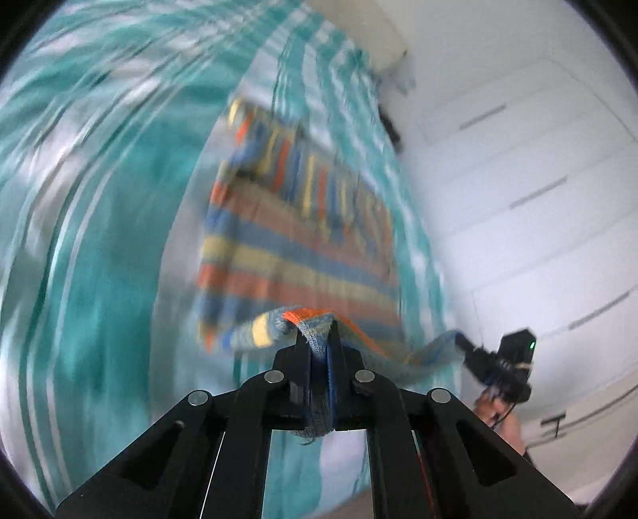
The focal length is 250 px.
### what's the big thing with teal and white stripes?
It's a bed covered with a teal and white striped sheet.

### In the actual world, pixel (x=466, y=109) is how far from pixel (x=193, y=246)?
214.2 centimetres

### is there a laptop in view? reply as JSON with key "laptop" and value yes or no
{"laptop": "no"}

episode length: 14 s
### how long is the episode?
14 seconds

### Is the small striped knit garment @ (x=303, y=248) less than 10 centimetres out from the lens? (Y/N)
N

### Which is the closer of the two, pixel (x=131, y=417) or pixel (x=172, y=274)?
pixel (x=131, y=417)

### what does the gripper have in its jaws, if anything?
It's gripping part of a multicoloured striped cloth that looks like a garment.

